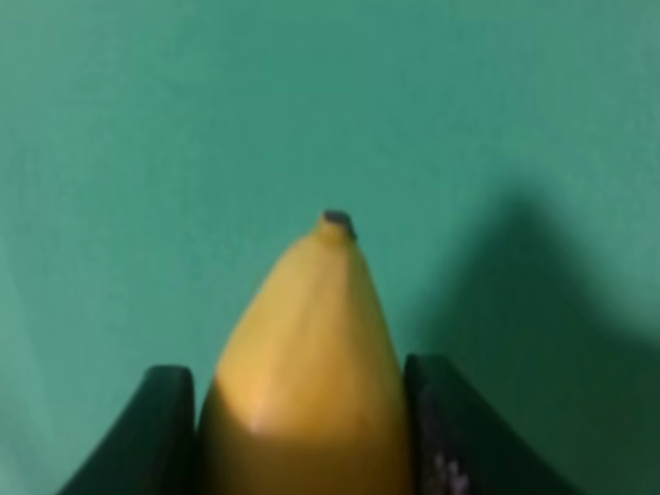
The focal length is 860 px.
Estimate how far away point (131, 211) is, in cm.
16.4
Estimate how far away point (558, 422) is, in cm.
14.1
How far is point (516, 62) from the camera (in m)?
0.122
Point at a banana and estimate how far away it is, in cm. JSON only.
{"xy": [305, 415], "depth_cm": 9.7}
